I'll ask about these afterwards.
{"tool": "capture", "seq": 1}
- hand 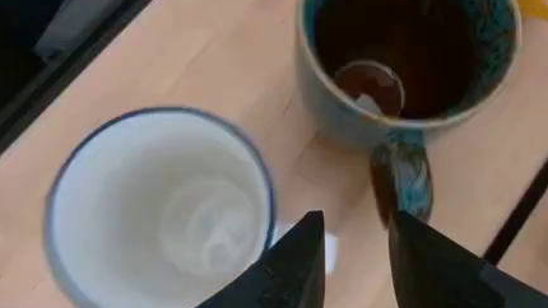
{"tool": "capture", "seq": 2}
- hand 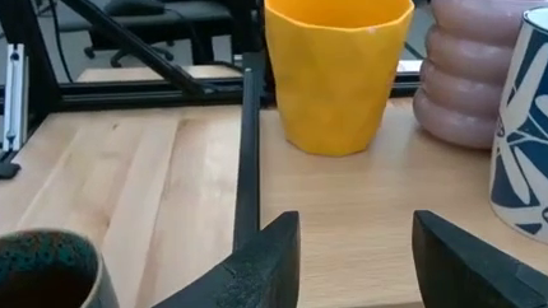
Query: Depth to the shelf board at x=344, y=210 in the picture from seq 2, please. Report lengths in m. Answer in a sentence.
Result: It's roughly 0.238 m from the lens.
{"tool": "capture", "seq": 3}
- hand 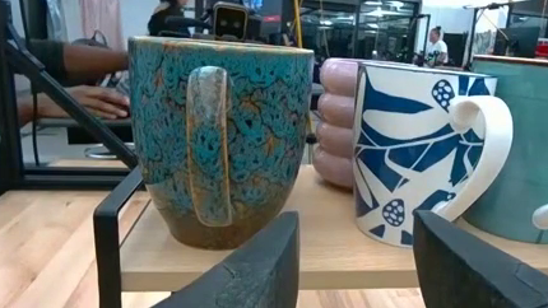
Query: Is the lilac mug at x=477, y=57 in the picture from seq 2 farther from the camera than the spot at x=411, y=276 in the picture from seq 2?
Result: Yes.
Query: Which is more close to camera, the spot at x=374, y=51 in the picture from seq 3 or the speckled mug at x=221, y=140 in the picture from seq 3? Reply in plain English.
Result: The speckled mug at x=221, y=140 in the picture from seq 3, I think.
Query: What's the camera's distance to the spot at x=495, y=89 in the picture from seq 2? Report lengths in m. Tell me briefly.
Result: Estimated at 0.252 m.
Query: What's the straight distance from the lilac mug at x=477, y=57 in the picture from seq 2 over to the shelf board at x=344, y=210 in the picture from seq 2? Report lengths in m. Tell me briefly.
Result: Estimated: 0.127 m.
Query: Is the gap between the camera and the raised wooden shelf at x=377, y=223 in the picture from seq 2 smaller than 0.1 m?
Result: No.
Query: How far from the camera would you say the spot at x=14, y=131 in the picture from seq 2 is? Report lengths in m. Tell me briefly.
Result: Depth: 0.590 m.
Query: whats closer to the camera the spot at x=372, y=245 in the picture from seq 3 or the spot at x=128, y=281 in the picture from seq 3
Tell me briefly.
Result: Closer: the spot at x=128, y=281 in the picture from seq 3
